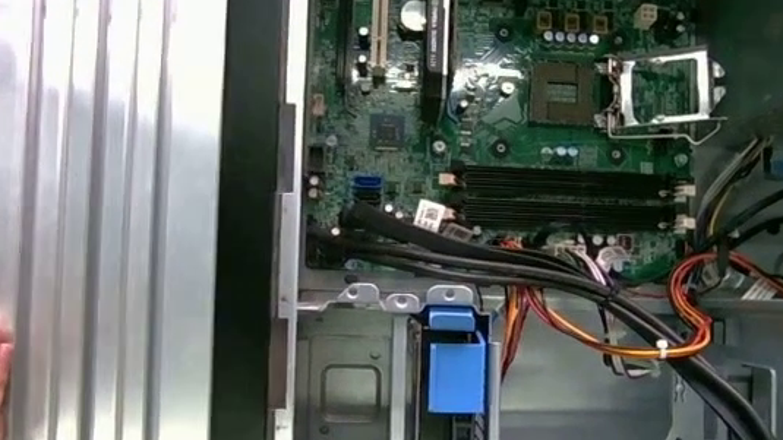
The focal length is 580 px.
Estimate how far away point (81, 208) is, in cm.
36.0
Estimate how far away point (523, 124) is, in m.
0.366
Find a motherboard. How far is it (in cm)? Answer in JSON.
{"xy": [502, 136], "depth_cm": 36.5}
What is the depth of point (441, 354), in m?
0.218
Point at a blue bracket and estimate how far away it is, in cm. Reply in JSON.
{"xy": [457, 363], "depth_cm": 21.8}
